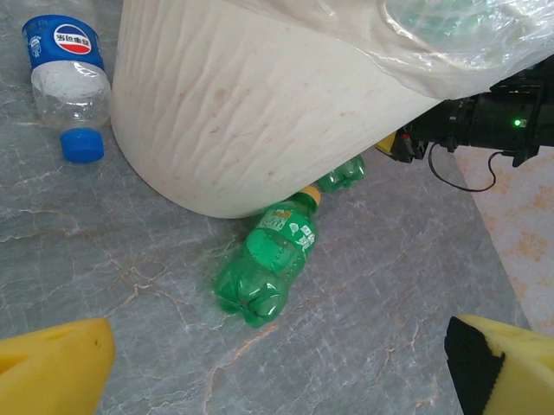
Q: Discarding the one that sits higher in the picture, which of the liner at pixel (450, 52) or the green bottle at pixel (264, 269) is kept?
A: the green bottle
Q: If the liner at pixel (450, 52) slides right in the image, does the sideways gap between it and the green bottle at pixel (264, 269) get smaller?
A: no
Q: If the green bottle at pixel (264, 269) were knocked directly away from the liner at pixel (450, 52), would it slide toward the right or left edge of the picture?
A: left
